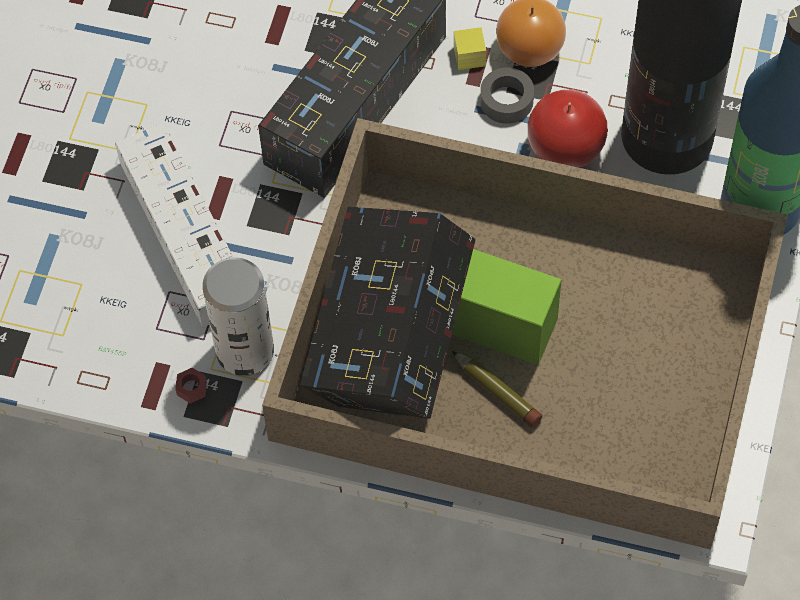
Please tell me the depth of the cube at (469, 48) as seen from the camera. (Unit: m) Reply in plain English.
It's 2.16 metres away.
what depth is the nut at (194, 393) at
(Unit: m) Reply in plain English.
Maybe 2.01 metres.
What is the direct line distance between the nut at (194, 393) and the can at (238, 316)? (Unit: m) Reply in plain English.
0.12 metres
